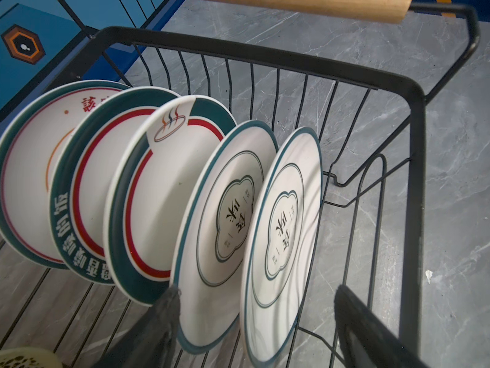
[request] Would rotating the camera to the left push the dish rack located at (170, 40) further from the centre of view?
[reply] no
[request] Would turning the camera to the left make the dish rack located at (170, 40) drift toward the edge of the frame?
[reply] no
